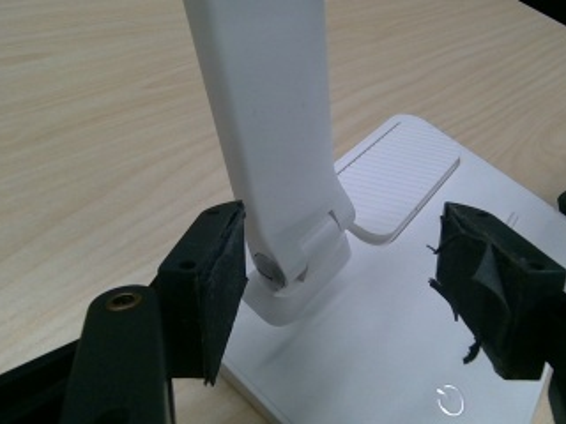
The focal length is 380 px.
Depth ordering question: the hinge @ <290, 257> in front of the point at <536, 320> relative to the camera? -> no
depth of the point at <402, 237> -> 16.5 centimeters
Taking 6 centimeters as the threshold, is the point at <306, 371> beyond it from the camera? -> yes
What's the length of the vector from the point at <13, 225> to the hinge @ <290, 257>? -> 12.7 centimeters
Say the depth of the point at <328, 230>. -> 12.5 centimeters
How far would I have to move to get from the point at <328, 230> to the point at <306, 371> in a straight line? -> 4.9 centimeters
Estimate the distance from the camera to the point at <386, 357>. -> 13.5 centimeters
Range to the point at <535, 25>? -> 37.8 centimeters
